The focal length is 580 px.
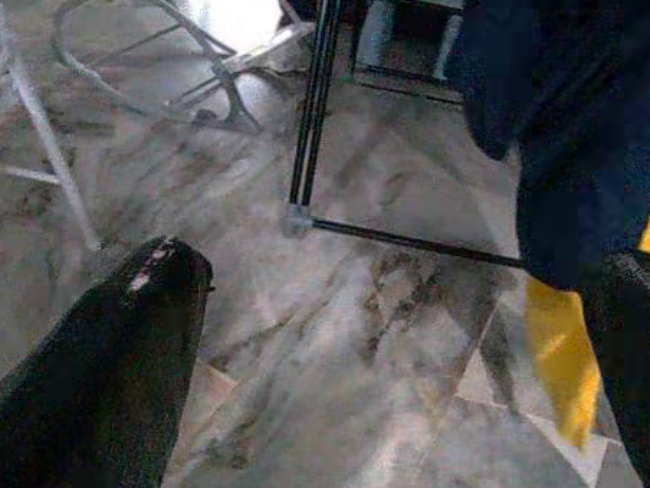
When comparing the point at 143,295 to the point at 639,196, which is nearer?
the point at 143,295

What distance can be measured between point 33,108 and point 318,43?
463mm

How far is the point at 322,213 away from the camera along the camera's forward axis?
47.87 inches

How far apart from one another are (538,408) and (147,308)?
950mm

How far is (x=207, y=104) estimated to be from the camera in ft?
4.739

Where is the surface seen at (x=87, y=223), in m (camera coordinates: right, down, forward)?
(-0.394, -0.033, 0.989)

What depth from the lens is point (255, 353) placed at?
929 millimetres

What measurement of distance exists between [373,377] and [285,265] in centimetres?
27.9

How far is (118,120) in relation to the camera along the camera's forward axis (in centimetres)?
137.2

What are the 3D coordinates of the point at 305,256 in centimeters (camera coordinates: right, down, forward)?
(-3.5, 2.5, 110.6)

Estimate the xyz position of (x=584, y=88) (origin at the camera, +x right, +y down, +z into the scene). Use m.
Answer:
(0.204, -0.122, 0.453)

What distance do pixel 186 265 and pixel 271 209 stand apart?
43.88 inches

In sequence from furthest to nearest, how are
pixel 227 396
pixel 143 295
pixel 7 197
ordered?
pixel 7 197, pixel 227 396, pixel 143 295

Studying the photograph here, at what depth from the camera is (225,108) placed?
4.742 feet

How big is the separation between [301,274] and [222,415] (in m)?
0.314

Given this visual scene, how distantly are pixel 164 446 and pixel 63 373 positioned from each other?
2.5 centimetres

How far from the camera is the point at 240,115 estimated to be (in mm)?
1273

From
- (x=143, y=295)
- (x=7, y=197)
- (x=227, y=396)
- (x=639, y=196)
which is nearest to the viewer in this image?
(x=143, y=295)

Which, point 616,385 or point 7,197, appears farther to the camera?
point 7,197

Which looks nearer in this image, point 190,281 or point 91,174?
point 190,281

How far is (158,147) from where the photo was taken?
51.55 inches

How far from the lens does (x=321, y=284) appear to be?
1.056 meters

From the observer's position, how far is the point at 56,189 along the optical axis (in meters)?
1.161
